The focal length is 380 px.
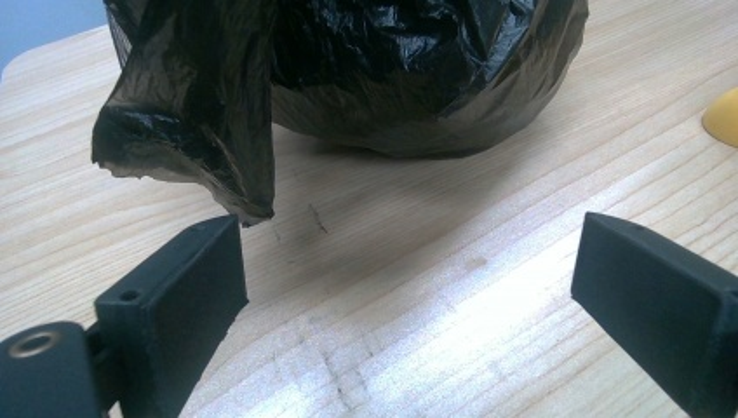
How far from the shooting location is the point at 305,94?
0.131 m

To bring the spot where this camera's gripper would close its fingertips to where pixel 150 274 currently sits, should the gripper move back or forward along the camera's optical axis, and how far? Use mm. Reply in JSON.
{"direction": "back", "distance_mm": 46}

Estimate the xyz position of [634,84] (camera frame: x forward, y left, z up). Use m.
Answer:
(0.222, -0.157, 0.074)

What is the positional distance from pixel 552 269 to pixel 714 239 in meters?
0.071

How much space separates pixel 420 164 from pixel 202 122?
0.428ft

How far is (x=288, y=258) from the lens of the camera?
0.179m

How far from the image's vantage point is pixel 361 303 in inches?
6.41

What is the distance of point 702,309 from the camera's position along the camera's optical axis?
6.3cm

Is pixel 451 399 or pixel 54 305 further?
pixel 54 305

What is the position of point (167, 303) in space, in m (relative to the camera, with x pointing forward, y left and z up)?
(0.064, 0.034, -0.016)

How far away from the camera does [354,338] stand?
0.155 metres

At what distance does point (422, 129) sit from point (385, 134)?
15 mm

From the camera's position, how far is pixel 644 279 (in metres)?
0.074

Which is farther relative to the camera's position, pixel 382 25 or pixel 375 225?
pixel 375 225

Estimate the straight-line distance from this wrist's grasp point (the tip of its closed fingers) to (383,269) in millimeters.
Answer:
61

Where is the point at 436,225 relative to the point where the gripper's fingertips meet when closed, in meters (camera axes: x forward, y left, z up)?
(0.067, -0.022, 0.000)

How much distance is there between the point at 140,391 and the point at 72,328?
0.015 meters

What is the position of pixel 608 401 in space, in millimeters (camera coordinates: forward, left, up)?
(133, -85, -68)

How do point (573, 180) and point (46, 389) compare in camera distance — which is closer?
point (46, 389)

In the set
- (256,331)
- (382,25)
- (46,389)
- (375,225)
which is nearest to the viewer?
(46,389)

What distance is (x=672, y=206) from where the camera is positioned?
6.84 inches

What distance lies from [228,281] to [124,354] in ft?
0.099

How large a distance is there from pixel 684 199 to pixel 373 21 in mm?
169

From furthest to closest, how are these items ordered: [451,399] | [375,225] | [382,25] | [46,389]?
[375,225]
[451,399]
[382,25]
[46,389]

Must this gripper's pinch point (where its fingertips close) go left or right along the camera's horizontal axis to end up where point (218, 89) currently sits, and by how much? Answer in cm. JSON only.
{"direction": "left", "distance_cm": 4.5}

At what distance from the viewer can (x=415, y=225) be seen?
0.182 metres

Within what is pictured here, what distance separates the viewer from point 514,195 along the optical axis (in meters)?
0.186
